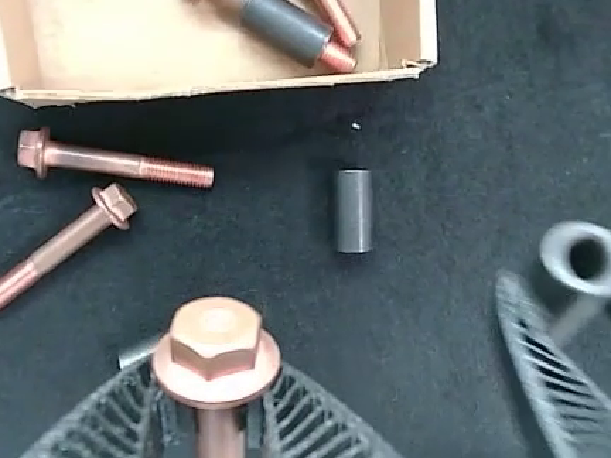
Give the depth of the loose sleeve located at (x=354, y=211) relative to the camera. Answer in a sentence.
The camera sees the loose sleeve located at (x=354, y=211) at a depth of 10.3 in.
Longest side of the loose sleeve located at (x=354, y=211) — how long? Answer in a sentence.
End to end, the loose sleeve located at (x=354, y=211) spans about 1.4 in.
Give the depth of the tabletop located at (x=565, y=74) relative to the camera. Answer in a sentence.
The camera depth at the tabletop located at (x=565, y=74) is 10.5 in.
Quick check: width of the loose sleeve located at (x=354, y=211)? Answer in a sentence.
The true width of the loose sleeve located at (x=354, y=211) is 0.6 in.
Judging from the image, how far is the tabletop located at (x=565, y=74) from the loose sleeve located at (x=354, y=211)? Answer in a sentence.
The straight-line distance between the tabletop located at (x=565, y=74) and the loose sleeve located at (x=354, y=211) is 4.2 in.
